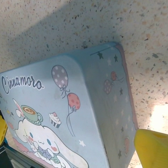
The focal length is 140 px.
to reach the tin near x=66, y=116 the gripper should move how much each direction in its frame
Measure in metres.
right by 0.001 / up by 0.007 / forward by 0.012
